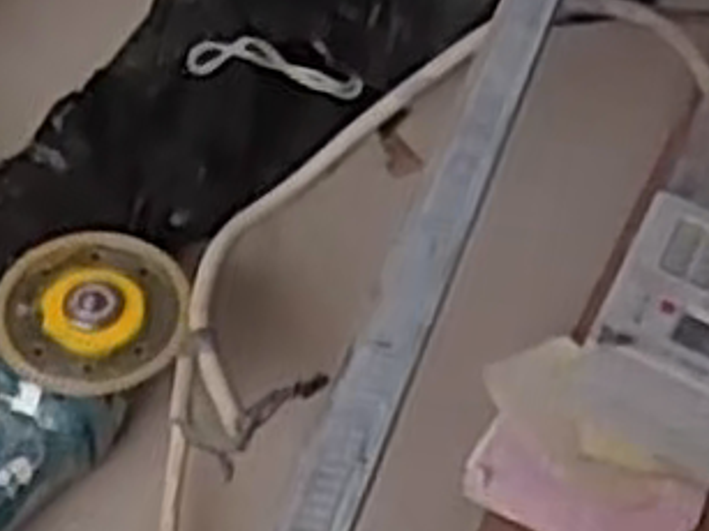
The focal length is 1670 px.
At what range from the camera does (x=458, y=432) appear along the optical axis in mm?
866

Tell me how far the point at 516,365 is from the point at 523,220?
9.1cm

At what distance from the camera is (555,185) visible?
0.936m

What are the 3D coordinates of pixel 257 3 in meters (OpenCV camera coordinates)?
(-0.060, -0.161, 1.016)

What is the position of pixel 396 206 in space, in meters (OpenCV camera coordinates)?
(0.026, -0.037, 1.042)

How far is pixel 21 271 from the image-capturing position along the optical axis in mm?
853

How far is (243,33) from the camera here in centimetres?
101.1

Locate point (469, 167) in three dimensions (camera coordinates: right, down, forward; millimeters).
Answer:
(50, -42, 720)

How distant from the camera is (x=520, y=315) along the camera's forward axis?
0.920 m

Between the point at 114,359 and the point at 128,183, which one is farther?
the point at 128,183

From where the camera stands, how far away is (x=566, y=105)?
929 millimetres

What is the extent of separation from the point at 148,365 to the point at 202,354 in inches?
1.37

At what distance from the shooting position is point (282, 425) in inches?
30.60

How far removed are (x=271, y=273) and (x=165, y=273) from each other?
0.435ft

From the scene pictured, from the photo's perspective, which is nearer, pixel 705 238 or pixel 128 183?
pixel 705 238

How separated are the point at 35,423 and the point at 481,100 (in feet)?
0.896

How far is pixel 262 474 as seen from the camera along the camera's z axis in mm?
779

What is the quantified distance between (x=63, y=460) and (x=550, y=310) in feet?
0.928

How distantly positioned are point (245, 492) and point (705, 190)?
306mm

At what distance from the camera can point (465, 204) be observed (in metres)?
0.707
